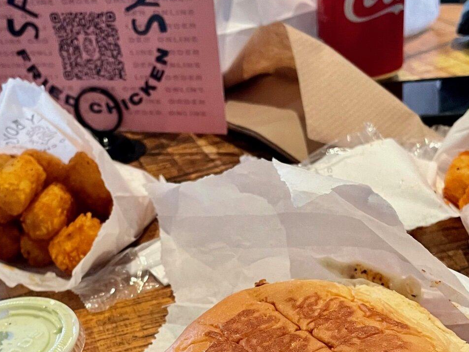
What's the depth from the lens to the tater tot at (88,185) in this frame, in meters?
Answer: around 0.543 m
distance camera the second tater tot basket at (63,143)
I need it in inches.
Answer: around 22.4 in
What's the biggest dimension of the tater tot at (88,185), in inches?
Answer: around 1.5 in
